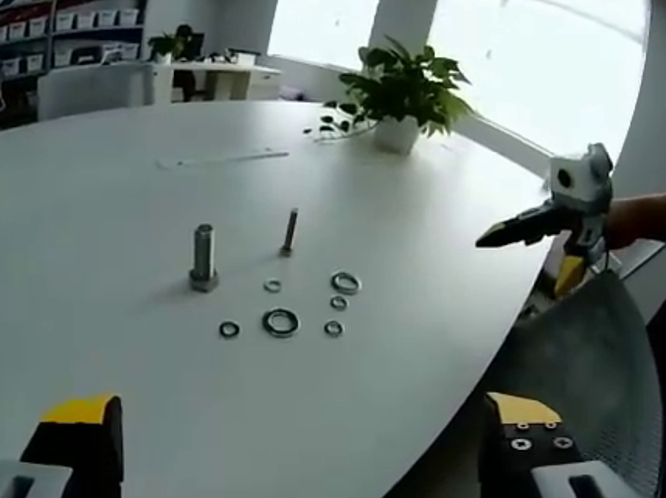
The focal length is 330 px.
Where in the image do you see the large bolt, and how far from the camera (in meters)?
[202, 258], 0.298 meters

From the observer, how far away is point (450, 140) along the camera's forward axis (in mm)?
1669

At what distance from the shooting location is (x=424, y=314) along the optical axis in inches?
14.60

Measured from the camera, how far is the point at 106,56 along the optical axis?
10.067ft

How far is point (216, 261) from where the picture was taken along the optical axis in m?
0.35

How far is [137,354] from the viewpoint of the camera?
225 mm

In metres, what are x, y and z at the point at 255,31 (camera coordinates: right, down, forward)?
(-0.947, -2.961, 3.648)

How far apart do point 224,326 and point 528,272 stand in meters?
0.55

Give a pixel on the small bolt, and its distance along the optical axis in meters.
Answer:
[291, 231], 0.389 meters

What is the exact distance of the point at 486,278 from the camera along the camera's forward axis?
0.48 m

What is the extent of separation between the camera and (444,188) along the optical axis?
82.2 cm

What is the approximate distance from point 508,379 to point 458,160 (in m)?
1.09

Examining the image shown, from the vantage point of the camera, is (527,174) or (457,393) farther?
(527,174)

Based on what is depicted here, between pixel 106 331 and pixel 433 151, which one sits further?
pixel 433 151

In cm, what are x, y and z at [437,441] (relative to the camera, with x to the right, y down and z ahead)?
(9.3, 15.9, 23.3)

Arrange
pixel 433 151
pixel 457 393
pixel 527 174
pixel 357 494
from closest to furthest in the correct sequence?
pixel 357 494, pixel 457 393, pixel 433 151, pixel 527 174

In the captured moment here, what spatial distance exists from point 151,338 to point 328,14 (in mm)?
3801

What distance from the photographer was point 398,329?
1.109ft

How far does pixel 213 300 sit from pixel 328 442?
175 millimetres
